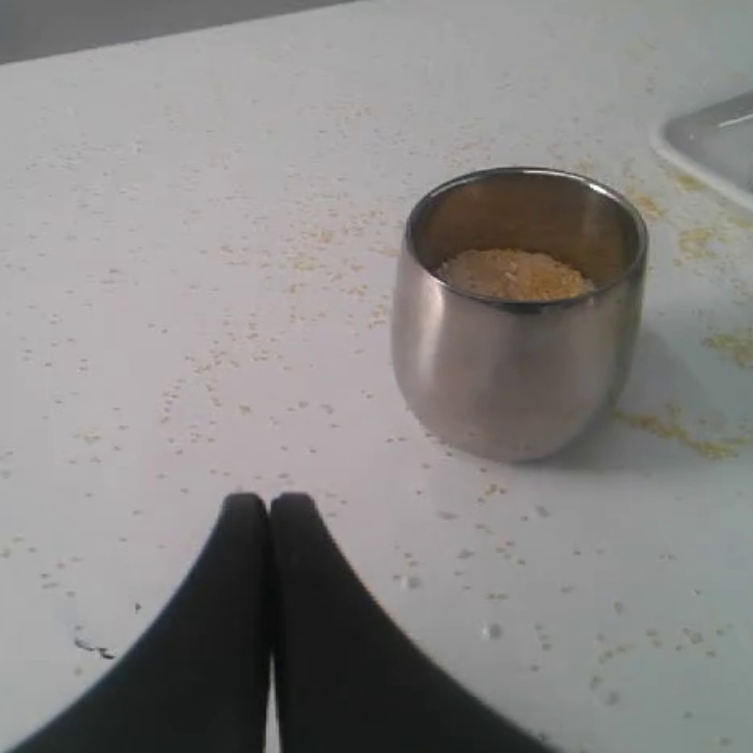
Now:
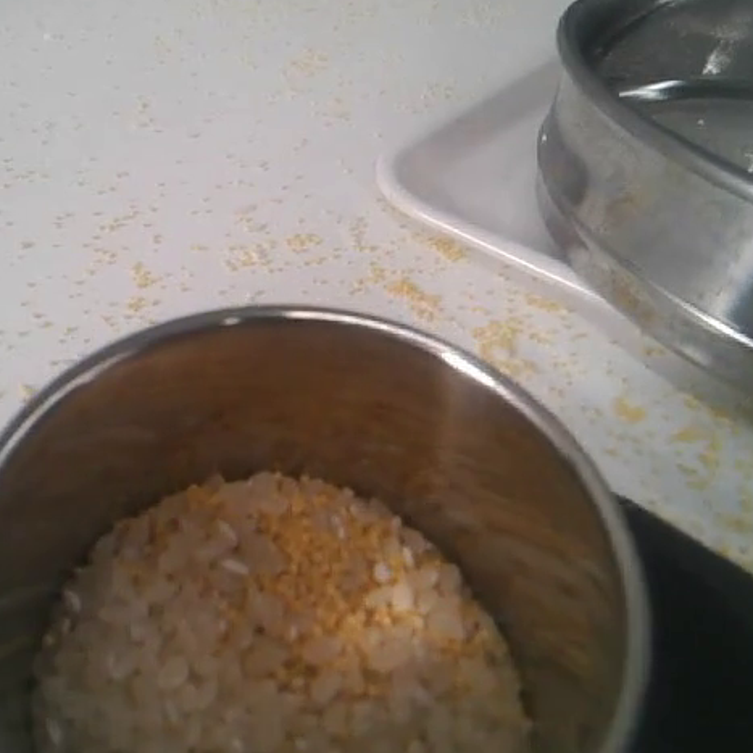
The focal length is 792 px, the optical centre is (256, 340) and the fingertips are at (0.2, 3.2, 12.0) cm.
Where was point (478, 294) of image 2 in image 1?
[695, 211]
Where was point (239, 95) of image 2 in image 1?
[575, 71]
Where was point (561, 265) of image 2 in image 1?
out of view
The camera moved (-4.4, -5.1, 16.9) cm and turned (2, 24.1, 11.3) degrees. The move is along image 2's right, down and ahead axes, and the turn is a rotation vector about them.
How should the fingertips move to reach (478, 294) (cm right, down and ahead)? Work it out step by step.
In image 1: (695, 211)
Lens distortion: small
With the camera's turn undone = (695, 211) rotated by (-2, -24.1, -11.3) degrees = (299, 210)
Parallax in x = 299 - 478 = -179 px
Pixels from centre = 299 - 256 = 43 px
Depth = (focal length · move right - pixels from centre · move ahead) / parallax = (792 · (-4.4) - 43 · 16.9) / (-179) = (-3484.8 - 726.7) / (-179) = -4211.5 / (-179) = 23.5 cm
Right of the camera = (x - centre x) · depth / focal length = (478 - 256) · 23.5 / 792 = 6.6 cm
Down from the camera = (y - centre y) · depth / focal length = (294 - 340) · 23.5 / 792 = -1.4 cm
Offset = (right, down, depth) - fingertips = (6.6, -1.4, 23.5) - (0.2, 3.2, 12.0) = (6.4, -4.6, 11.5) cm
Between the fingers? no
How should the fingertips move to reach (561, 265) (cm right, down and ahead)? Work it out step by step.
In image 1: out of view, so can't triangulate
Depth by eye ≈ 22.0 cm
Right of the camera = (x - centre x) · depth / focal length = (561 - 256) · 22.0 / 792 = 8.5 cm
Down from the camera = (y - centre y) · depth / focal length = (265 - 340) · 22.0 / 792 = -2.1 cm
Offset = (right, down, depth) - fingertips = (8.5, -2.1, 22.0) - (0.2, 3.2, 12.0) = (8.3, -5.3, 10.0) cm
Between the fingers? no
